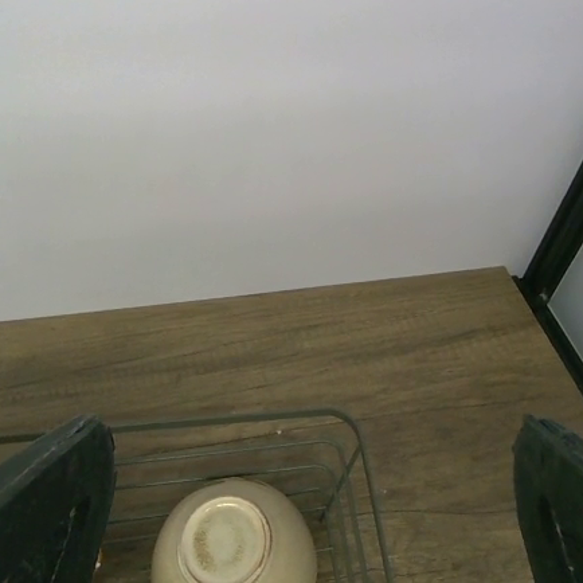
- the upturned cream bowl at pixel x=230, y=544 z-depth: 331 mm
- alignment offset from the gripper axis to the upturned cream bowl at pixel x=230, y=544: 51 mm to the left; 233 mm down
